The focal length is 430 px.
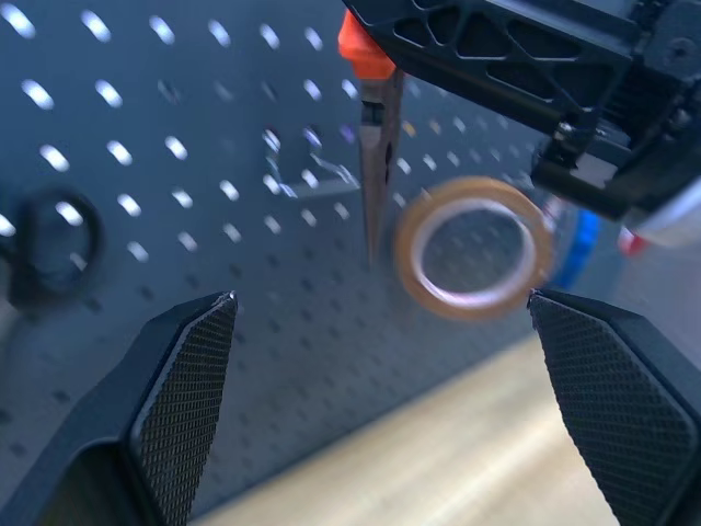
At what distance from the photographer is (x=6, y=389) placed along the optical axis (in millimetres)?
197

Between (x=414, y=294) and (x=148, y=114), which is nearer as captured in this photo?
(x=148, y=114)

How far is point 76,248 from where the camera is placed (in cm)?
18.4

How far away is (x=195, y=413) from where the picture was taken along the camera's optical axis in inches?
3.01

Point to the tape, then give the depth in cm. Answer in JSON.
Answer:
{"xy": [473, 248], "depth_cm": 35.6}

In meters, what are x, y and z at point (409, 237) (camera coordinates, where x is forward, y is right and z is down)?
(0.276, 0.037, -0.018)

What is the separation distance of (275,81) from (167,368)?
16.7cm

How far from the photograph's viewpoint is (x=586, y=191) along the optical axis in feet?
0.391

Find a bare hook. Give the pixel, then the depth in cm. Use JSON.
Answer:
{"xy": [344, 174], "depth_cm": 24.0}

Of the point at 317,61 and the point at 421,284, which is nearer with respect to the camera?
the point at 317,61

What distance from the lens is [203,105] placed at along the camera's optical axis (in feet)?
0.616

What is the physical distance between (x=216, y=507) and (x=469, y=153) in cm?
31.9

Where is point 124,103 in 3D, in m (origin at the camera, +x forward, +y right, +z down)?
(0.172, -0.091, -0.065)

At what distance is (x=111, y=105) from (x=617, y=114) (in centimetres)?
17.4

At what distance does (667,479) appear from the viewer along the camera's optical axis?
2.39 inches

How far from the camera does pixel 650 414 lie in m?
0.064

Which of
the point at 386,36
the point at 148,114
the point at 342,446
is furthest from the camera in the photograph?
the point at 342,446

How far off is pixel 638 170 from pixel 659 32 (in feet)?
0.106

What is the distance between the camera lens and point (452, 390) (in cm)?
44.8
